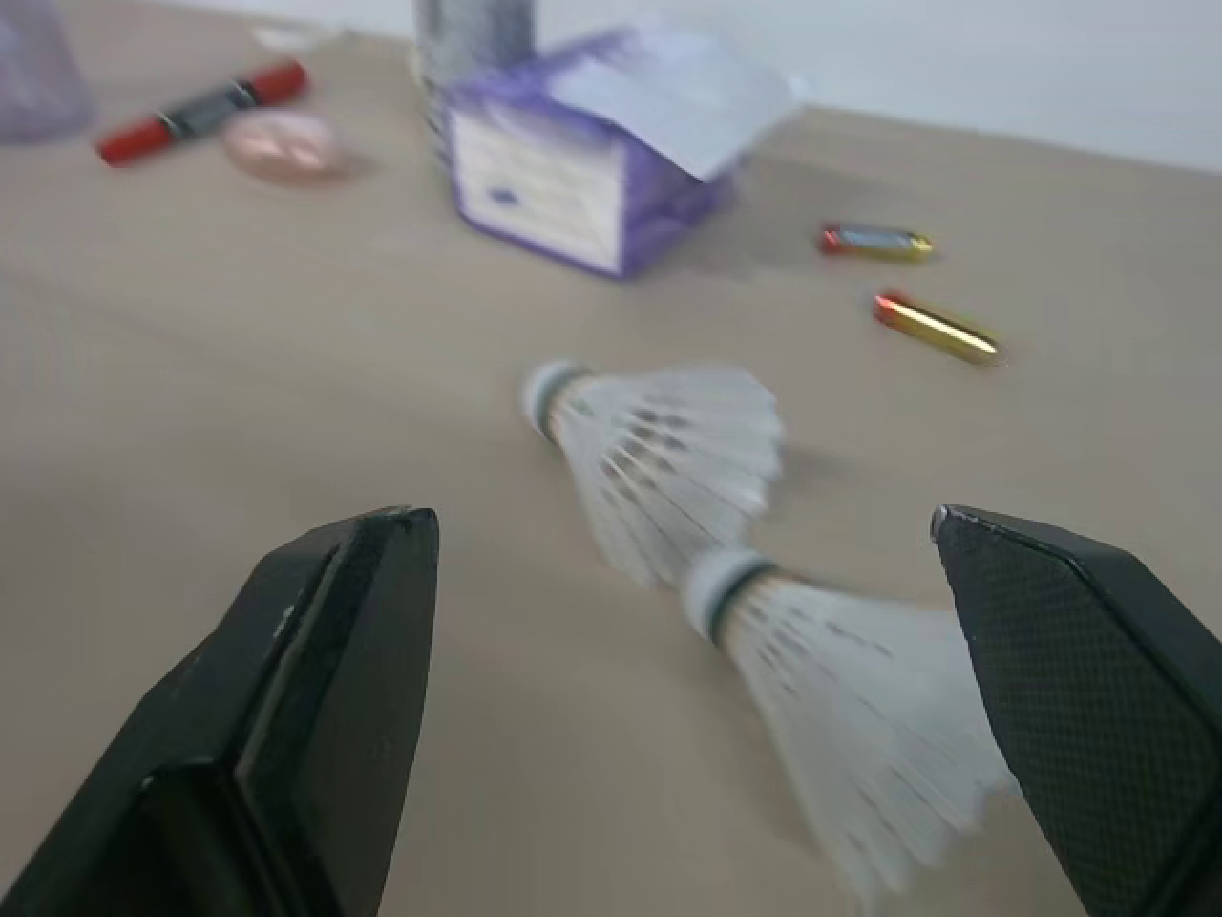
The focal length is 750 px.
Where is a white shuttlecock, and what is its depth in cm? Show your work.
Position in the image: (673, 449)
Edge pixels: (648, 583), (653, 373)
Span in the image = √((653 - 648)² + (583 - 373)²) = 210 px
Real span ≈ 6.0 cm
Distance = focal length · real span / span in the image = 750 · 6.0 / 210 = 21.4 cm
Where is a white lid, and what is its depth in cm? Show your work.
Position in the image: (722, 568)
Edge pixels: (688, 619), (743, 549)
Span in the image = √((743 - 688)² + (619 - 549)²) = 89 px
Real span ≈ 2.3 cm
Distance = focal length · real span / span in the image = 750 · 2.3 / 89 = 19.4 cm
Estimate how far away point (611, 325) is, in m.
0.306
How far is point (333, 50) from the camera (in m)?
0.554
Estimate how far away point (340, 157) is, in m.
0.410
